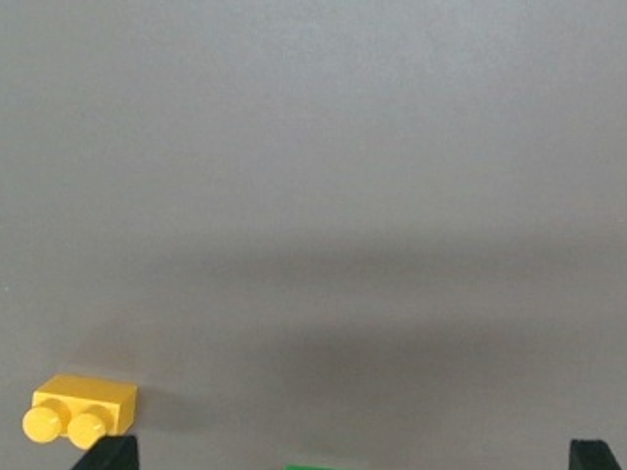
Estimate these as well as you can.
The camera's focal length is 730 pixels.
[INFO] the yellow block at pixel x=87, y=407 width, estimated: 70 mm
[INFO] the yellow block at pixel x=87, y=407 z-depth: 519 mm
